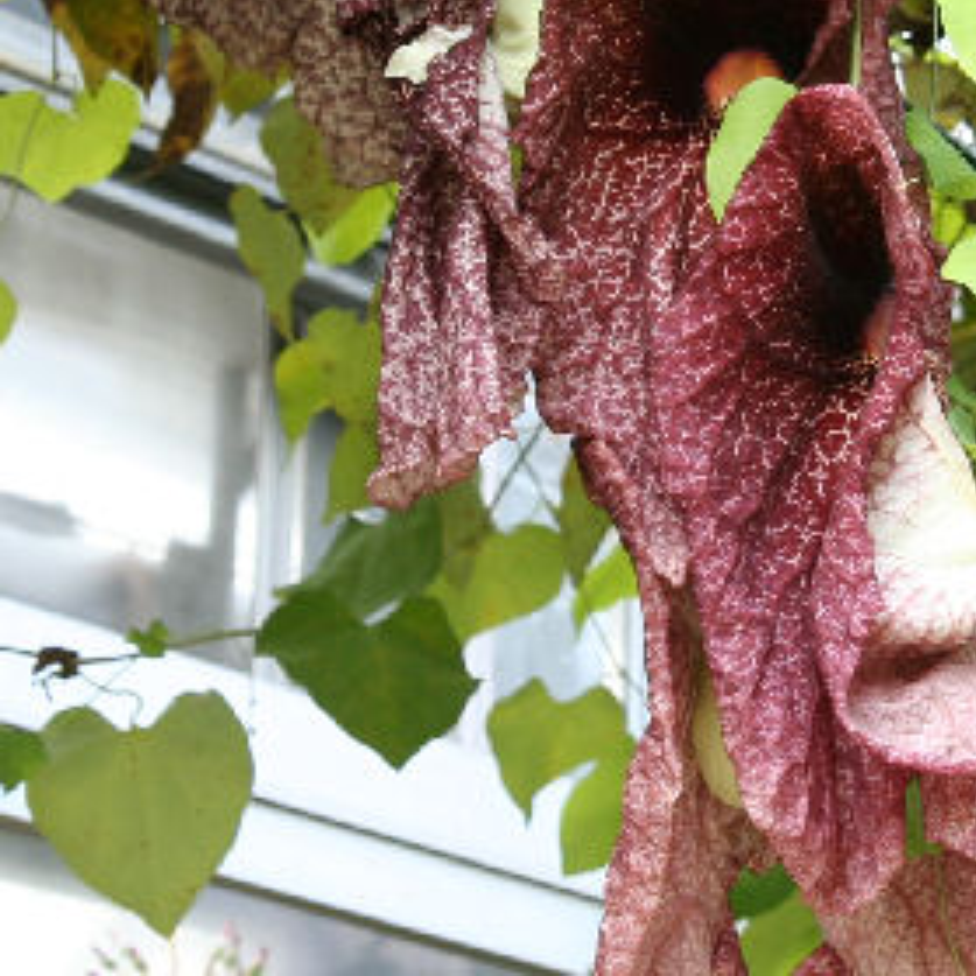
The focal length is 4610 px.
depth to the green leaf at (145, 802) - 1.73 m.
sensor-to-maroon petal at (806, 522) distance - 1.26 m.
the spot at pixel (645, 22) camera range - 1.32 m.
